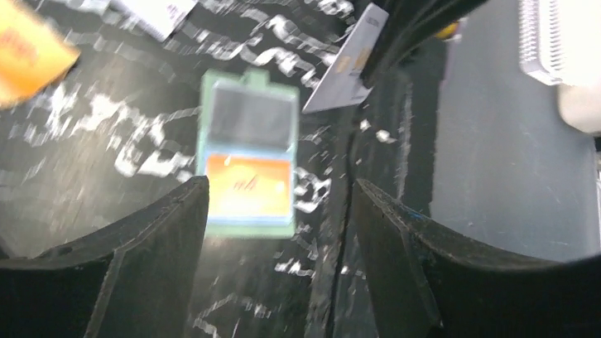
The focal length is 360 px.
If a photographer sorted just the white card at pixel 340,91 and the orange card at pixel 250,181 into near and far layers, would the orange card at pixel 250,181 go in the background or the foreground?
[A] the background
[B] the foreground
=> [A]
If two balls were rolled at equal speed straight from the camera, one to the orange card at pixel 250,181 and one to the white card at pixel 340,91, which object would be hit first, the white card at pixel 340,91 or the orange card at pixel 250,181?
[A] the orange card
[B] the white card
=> [B]
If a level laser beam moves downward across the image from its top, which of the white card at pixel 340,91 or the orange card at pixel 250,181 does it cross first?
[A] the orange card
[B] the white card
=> [B]
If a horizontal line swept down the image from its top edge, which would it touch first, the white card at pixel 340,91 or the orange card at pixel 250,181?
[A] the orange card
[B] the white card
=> [B]
